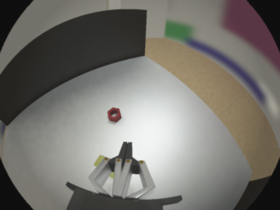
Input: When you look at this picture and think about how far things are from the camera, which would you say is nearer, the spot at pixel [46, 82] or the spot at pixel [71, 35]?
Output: spot at pixel [71, 35]
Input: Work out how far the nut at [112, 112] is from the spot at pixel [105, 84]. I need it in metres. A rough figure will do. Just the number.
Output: 0.16
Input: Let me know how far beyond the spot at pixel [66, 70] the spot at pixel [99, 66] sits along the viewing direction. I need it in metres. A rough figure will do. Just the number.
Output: 0.11
